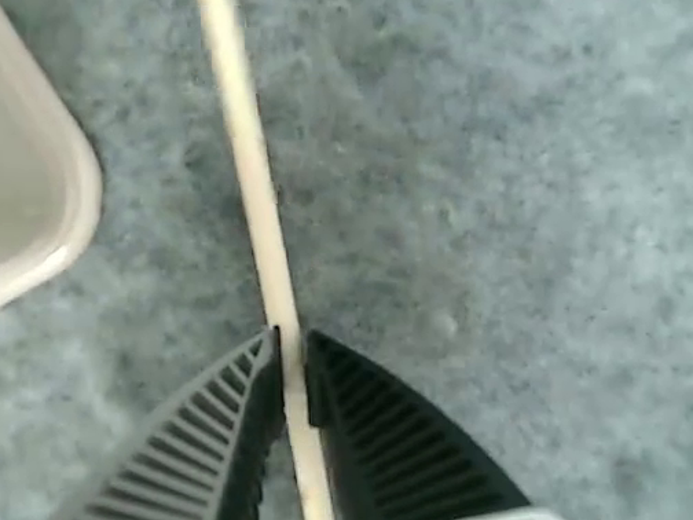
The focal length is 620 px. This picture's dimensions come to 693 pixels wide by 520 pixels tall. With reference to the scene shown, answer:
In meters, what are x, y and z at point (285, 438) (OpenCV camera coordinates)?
(-0.012, 0.035, 0.122)

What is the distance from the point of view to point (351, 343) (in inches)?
4.96

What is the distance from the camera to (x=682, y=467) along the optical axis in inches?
5.11

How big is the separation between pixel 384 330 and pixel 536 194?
0.041m

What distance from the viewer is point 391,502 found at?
8.4 cm

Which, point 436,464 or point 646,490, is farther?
point 646,490

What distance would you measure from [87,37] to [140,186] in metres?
0.030

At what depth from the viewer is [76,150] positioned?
0.117 meters

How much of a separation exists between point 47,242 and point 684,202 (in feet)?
0.411

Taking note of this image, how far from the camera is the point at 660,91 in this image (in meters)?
0.125

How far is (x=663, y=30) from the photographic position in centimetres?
12.4

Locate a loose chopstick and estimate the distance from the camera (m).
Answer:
(245, 147), 0.122 m

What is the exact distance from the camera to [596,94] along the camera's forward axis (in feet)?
0.409

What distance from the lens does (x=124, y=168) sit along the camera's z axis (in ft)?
0.401

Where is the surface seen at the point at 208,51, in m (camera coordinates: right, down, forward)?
(-0.027, -0.040, 0.121)

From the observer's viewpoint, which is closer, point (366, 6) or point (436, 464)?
point (436, 464)

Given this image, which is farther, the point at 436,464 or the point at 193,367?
the point at 193,367

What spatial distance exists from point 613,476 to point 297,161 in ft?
0.304
